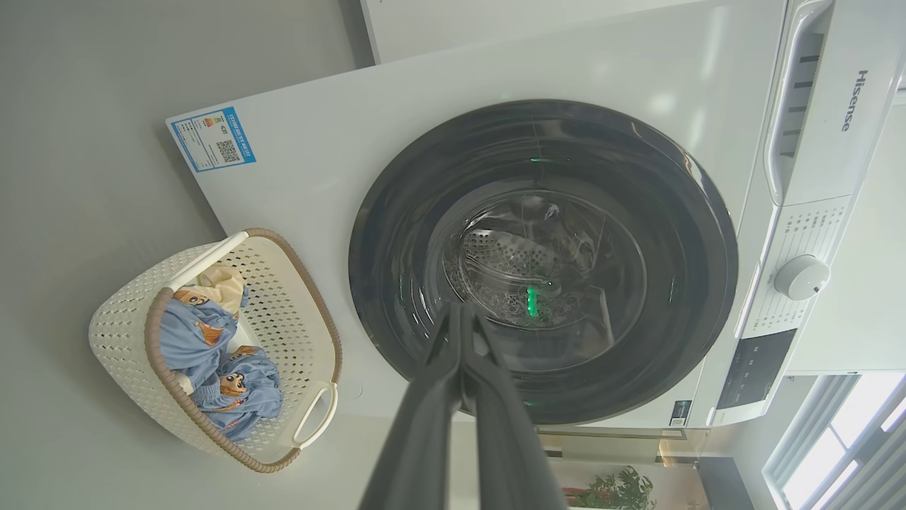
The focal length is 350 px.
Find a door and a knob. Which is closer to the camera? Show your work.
Door: at (544, 262), depth ~ 50.6 cm
Knob: at (800, 276), depth ~ 38.8 cm
Compare the depths: 38.8 < 50.6
Closer: knob
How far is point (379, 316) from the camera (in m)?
0.516
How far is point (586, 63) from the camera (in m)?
0.335
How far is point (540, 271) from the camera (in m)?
0.515
